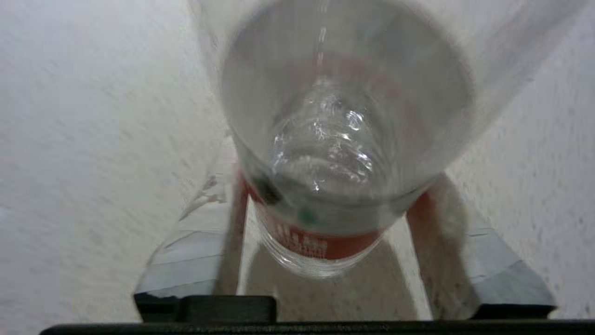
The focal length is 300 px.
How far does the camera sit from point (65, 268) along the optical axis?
0.524 ft

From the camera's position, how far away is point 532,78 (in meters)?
0.212

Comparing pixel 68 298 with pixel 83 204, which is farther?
pixel 83 204

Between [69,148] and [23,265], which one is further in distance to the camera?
[69,148]

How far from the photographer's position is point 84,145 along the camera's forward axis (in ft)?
0.625

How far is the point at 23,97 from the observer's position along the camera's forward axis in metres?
0.206

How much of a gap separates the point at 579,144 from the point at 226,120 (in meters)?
0.228

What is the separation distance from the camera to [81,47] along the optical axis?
225 millimetres

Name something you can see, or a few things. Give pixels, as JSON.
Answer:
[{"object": "bottle", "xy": [334, 153]}]

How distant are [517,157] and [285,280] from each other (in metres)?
0.161

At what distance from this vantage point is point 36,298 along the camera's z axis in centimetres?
15.4

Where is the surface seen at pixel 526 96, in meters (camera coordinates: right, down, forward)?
(0.157, -0.051, 0.206)

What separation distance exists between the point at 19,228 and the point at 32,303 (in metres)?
0.044

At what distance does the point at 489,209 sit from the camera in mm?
173

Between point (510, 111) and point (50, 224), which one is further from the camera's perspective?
point (510, 111)

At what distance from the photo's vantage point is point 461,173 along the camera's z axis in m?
0.183

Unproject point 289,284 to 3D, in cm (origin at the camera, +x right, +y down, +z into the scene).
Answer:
(-0.5, 6.0, 15.7)

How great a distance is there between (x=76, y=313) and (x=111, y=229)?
0.044 m
